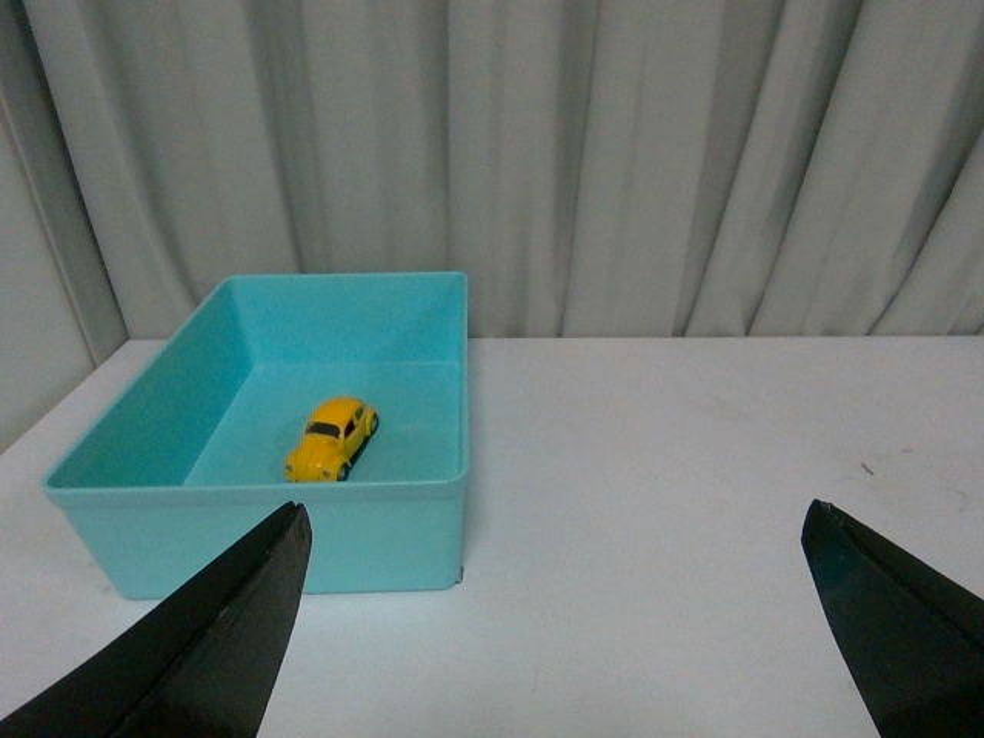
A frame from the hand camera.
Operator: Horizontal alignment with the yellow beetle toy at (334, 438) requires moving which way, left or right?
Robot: left
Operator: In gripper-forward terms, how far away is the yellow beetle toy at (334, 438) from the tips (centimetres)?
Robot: 30.0 cm
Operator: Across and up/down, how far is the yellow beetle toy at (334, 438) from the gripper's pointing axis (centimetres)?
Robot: left 12.7 cm, down 20.2 cm
